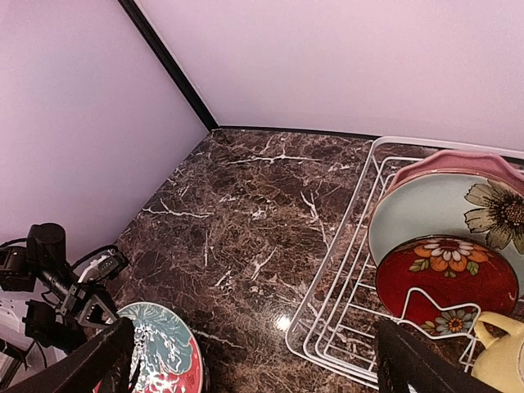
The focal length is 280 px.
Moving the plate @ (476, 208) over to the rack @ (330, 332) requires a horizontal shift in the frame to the left.
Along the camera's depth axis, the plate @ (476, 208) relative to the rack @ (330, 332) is closer.
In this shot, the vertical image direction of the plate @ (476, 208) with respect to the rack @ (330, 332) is up.
